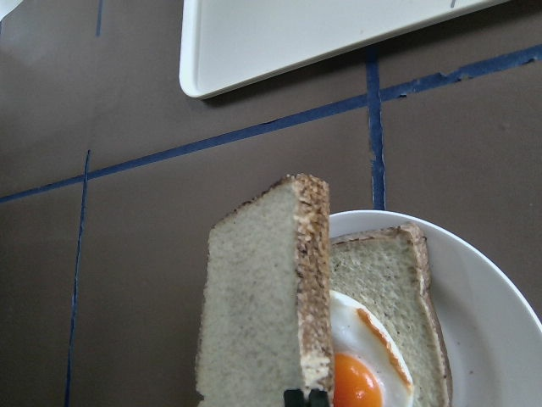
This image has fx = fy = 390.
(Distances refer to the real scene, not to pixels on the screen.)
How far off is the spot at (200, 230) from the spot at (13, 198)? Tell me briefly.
roughly 0.434 m
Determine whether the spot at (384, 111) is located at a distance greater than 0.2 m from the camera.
yes
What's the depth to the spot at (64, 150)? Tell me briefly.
0.556 m, roughly.
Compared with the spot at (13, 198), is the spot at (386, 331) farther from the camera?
no
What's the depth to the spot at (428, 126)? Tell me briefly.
Roughly 0.262 m from the viewpoint.
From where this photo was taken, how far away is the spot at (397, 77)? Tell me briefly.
It's about 0.281 m away.
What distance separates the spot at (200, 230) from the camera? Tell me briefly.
About 0.371 m from the camera.
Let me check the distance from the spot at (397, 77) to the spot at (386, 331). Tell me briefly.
Best guess: 0.175 m.
